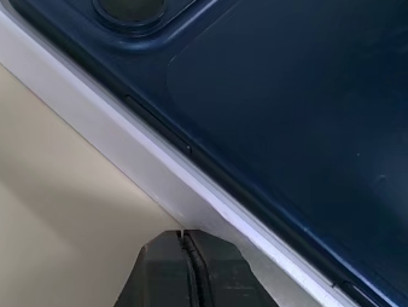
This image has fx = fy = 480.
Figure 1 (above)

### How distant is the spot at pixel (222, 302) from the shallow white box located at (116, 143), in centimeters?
4.4cm.

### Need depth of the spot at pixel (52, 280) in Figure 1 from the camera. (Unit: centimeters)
9.3cm.

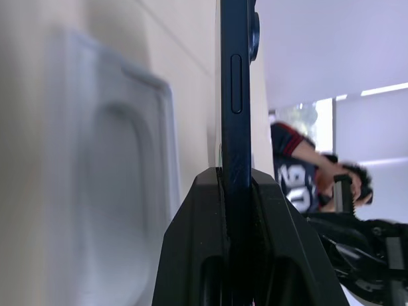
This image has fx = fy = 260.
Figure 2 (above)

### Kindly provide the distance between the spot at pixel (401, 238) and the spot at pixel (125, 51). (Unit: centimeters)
23.8cm.

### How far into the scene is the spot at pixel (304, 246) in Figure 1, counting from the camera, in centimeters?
8.7cm.

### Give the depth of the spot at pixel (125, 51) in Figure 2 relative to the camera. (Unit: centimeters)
19.7cm.

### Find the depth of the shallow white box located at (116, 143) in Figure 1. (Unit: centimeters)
9.8cm.

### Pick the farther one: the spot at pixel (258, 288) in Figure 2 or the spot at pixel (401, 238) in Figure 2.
The spot at pixel (401, 238) in Figure 2.

